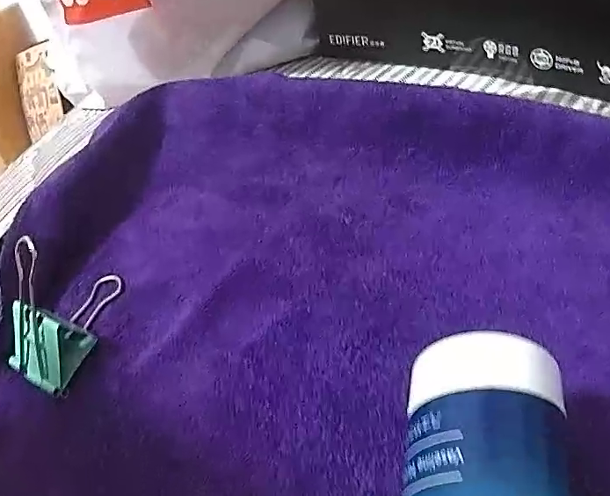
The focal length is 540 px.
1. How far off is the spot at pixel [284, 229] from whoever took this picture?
approximately 21.0 centimeters
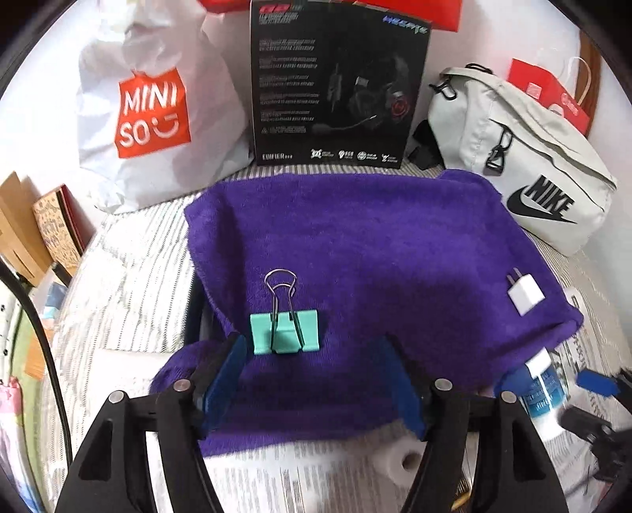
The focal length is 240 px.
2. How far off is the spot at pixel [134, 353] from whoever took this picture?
approximately 14.0 centimeters
